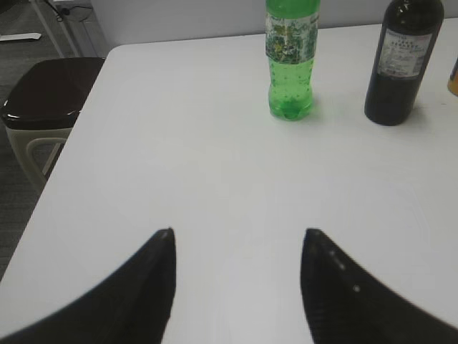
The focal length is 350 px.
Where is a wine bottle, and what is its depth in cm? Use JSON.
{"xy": [412, 21], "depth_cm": 33.9}
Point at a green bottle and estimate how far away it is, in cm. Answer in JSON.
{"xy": [291, 19], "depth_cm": 35.3}
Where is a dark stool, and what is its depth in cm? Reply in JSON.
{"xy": [40, 110], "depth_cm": 72.4}
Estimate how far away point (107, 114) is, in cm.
48.9
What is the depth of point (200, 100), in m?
0.493
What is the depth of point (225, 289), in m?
0.312
